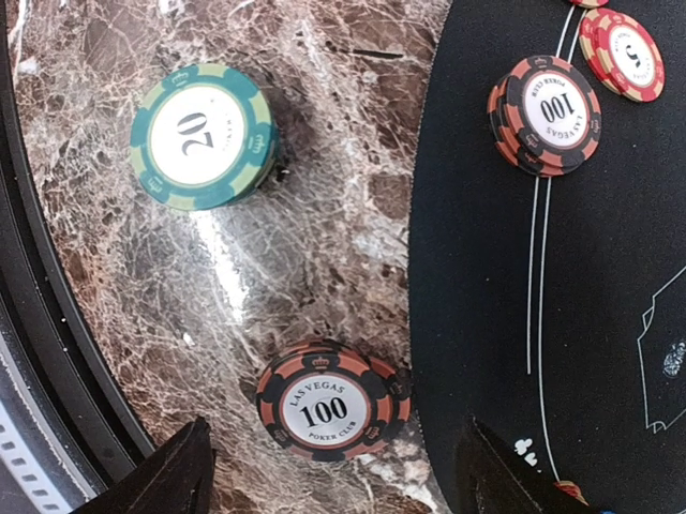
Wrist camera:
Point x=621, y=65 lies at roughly 0.100 metres from the camera.
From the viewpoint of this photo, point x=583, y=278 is 0.117 metres away.
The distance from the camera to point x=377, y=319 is 0.122 metres.
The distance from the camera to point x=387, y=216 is 0.118 metres.
